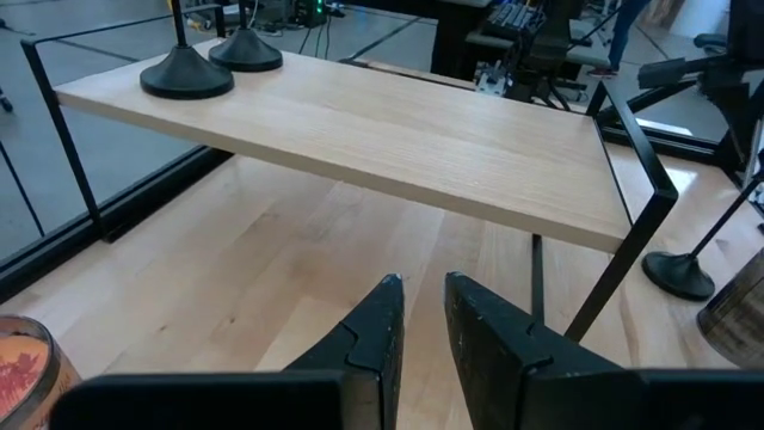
In this image, the black frame rail at (112, 216) sits on the gripper's left.
Ignoring sideways offset, the black frame rail at (112, 216) is ahead of the fingertips along the approach axis by 25.2 centimeters.
